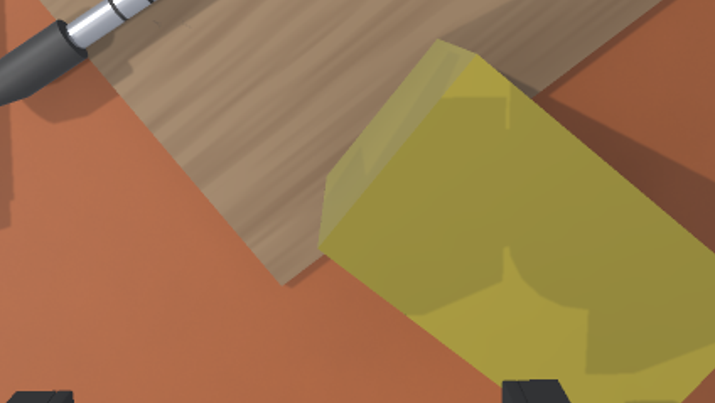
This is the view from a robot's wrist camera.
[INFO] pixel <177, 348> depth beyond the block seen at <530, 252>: 0.074 m.
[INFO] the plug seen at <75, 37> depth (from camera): 0.191 m.
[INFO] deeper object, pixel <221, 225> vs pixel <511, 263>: Pixel <221, 225>.
